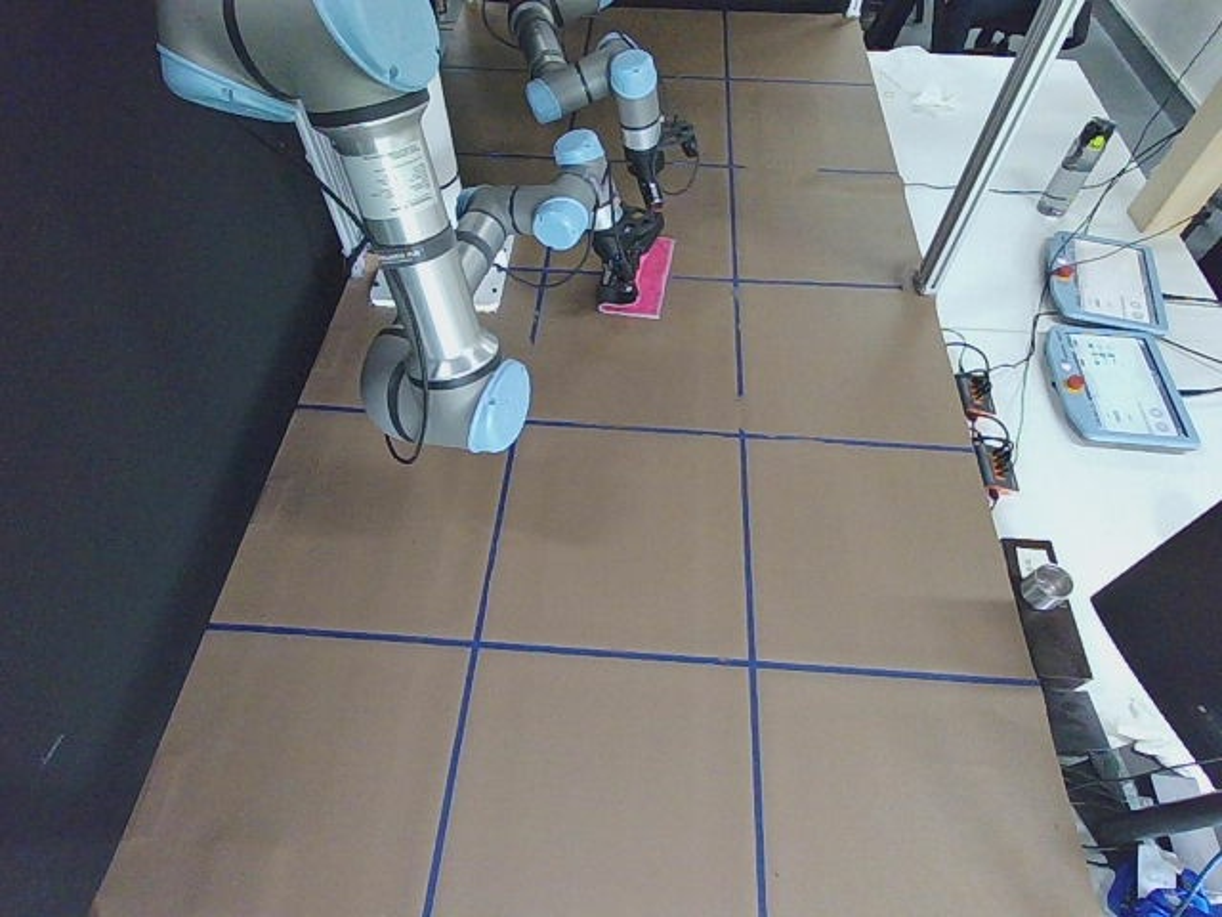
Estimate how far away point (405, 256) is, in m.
0.726
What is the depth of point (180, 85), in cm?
64.1
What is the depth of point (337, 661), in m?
1.011
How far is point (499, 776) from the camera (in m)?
0.926
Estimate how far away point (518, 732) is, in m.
0.959
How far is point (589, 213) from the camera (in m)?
1.081
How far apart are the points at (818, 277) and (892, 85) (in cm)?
106.5
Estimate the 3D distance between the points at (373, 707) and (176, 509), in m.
0.445
